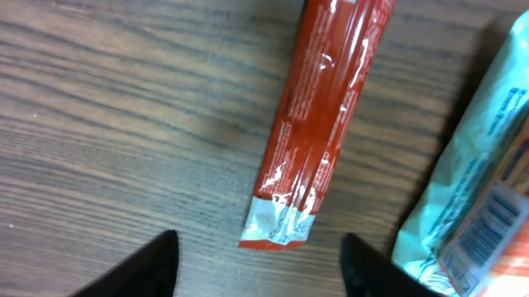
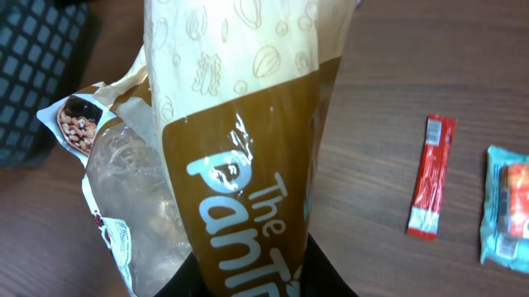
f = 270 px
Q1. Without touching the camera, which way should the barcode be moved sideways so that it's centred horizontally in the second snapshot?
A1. left

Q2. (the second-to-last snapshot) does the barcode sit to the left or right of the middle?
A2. right

